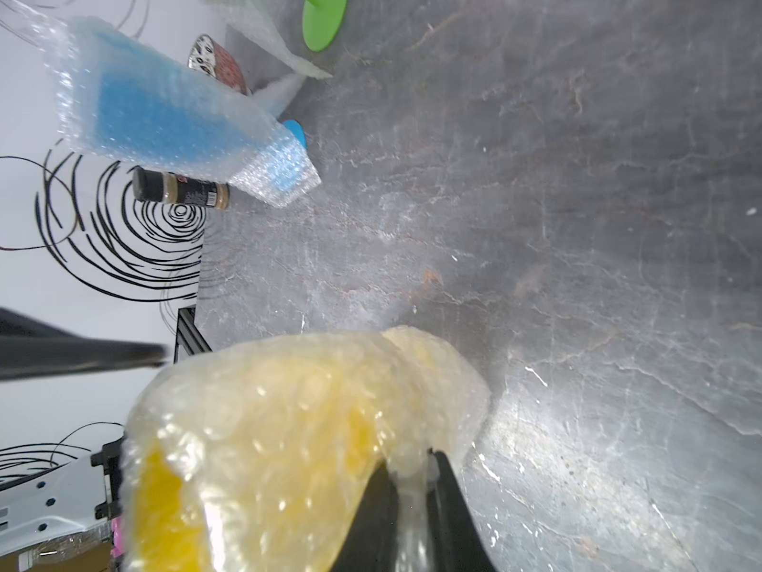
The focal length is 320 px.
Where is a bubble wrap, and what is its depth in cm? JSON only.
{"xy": [144, 112], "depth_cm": 24.2}
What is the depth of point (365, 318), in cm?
29.8
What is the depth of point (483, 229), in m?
0.22
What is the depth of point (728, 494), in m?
0.14
